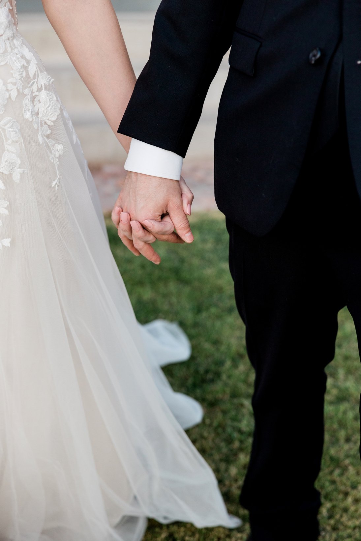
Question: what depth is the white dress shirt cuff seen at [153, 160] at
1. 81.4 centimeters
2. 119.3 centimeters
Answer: 2.

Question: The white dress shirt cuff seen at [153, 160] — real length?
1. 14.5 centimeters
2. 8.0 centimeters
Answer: 2.

